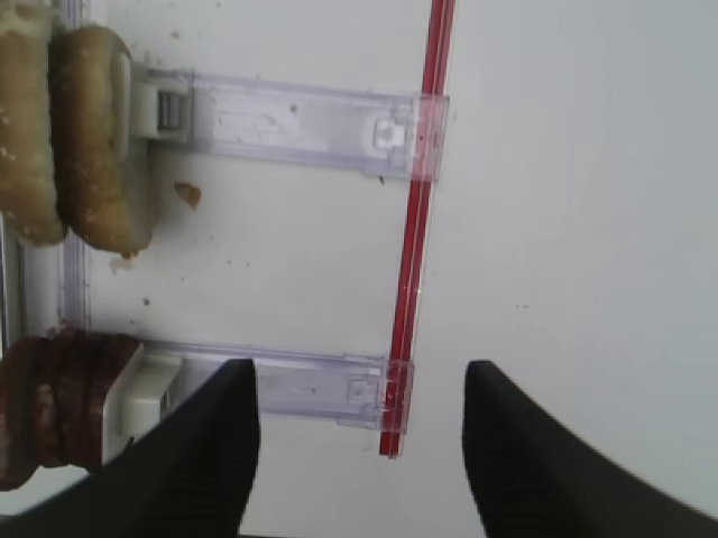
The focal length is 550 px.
Relative to the gripper's fingertips, the patties at (51,405) is positioned 0.125 m to the left, 0.065 m down and 0.086 m forward.
Measured along the approach axis, the fingertips are short of the red strip at (415,235) by 0.154 m.
Measured against the claw, the red strip at (415,235) lies right.
